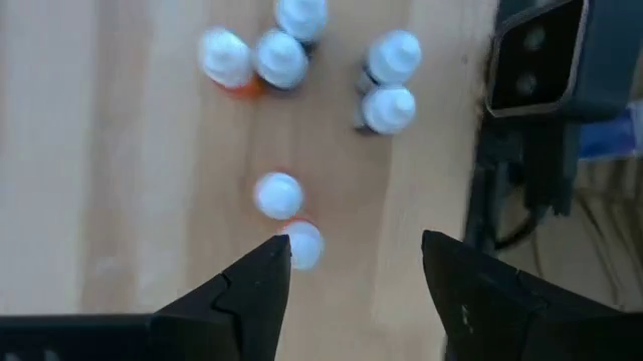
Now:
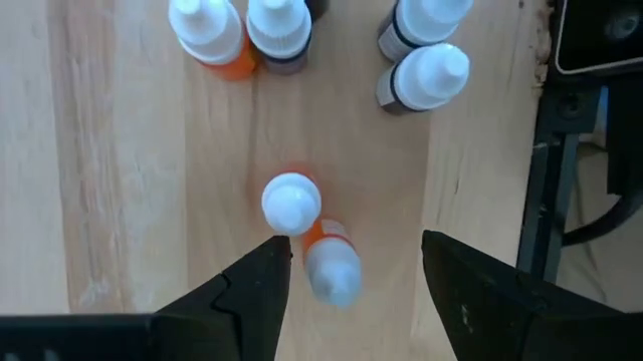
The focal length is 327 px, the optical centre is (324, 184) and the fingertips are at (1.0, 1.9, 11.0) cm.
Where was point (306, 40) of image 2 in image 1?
[302, 76]
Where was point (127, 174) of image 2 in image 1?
[144, 168]
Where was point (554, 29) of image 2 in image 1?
[487, 81]
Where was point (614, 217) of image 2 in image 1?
[528, 226]
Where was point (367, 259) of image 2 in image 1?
[333, 245]
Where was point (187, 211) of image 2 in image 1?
[192, 199]
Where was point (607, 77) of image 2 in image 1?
[521, 124]
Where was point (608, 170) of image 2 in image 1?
[525, 191]
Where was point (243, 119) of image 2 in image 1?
[245, 131]
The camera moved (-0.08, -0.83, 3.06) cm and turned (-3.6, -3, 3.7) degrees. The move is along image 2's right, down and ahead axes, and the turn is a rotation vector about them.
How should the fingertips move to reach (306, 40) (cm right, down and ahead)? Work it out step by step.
Match in image 1: (302, 76)
Lens distortion: small
Corrected for the turn = (302, 76) rotated by (3.6, 3, -3.7) degrees = (311, 54)
Disparity in y = 54 - 40 = 14 px
Pixels from centre = 54 - 184 = -130 px
Depth = (focal length · move down - pixels from centre · move ahead) / disparity = (327 · (-0.83) - (-130) · 3.06) / 14 = (-271.41 - (-397.8)) / 14 = 126.39 / 14 = 9.0 cm
Right of the camera = (x - centre x) · depth / focal length = (306 - 324) · 9.0 / 327 = -0.5 cm
Down from the camera = (y - centre y) · depth / focal length = (40 - 184) · 9.0 / 327 = -4.0 cm
From the fingertips = (right, down, depth) - fingertips = (-0.5, -4.0, 9.0) - (1.0, 1.9, 11.0) = (-1.5, -5.9, -2.0) cm
Between the fingers? no
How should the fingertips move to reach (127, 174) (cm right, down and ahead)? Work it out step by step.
Match in image 1: (144, 168)
Lens distortion: small
Corrected for the turn = (144, 168) rotated by (3.6, 3, -3.7) degrees = (164, 159)
Disparity in x = 164 - 127 = 37 px
Pixels from centre = 164 - 324 = -160 px
Depth = (focal length · move right - pixels from centre · move ahead) / disparity = (327 · (-0.08) - (-160) · 3.06) / 37 = (-26.16 - (-489.6)) / 37 = 463.44 / 37 = 12.5 cm
Right of the camera = (x - centre x) · depth / focal length = (127 - 324) · 12.5 / 327 = -7.5 cm
Down from the camera = (y - centre y) · depth / focal length = (174 - 184) · 12.5 / 327 = -0.4 cm
From the fingertips = (right, down, depth) - fingertips = (-7.5, -0.4, 12.5) - (1.0, 1.9, 11.0) = (-8.5, -2.3, 1.5) cm
Between the fingers? no
